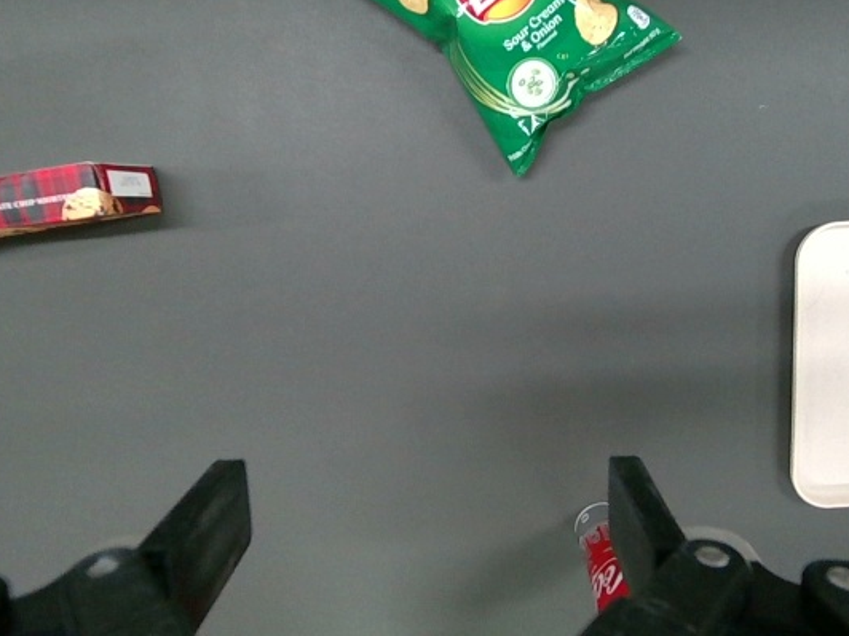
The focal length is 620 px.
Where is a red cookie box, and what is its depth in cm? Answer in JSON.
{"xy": [75, 193], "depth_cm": 45.1}
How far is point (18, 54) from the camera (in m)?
0.521
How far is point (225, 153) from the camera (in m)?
0.534
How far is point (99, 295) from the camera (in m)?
0.553
